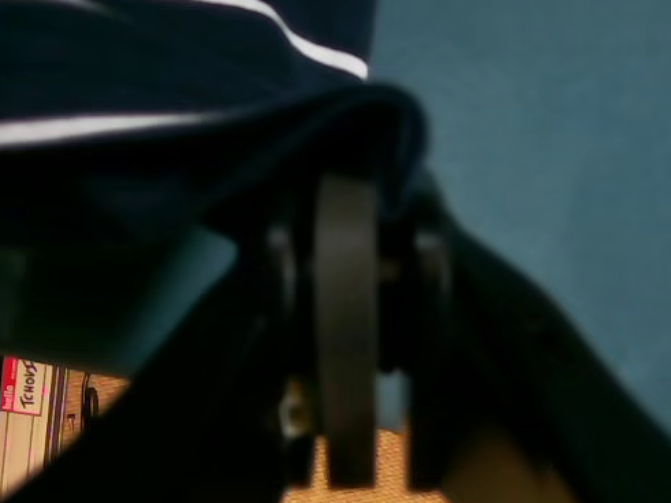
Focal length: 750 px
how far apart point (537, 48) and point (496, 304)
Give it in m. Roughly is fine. 0.13
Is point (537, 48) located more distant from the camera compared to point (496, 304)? yes
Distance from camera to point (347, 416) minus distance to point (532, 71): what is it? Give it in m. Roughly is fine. -0.10
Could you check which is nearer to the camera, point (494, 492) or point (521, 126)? point (494, 492)
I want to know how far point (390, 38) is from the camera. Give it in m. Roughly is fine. 0.20
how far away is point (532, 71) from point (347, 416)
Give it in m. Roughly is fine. 0.13
